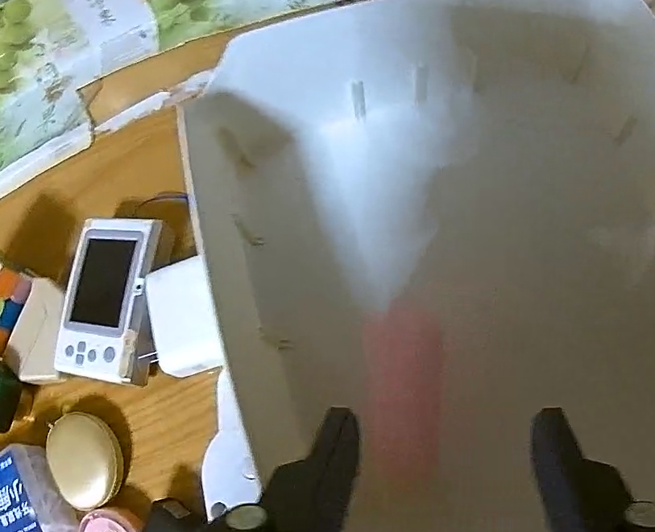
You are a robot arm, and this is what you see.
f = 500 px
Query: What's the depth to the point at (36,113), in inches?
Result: 13.5 in
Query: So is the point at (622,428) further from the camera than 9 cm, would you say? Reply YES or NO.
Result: YES
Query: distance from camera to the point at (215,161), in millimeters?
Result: 229 mm
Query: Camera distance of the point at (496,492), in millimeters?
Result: 210 mm
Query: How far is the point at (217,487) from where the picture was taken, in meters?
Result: 0.214 m
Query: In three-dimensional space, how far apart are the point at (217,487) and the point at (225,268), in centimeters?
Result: 10.3 cm
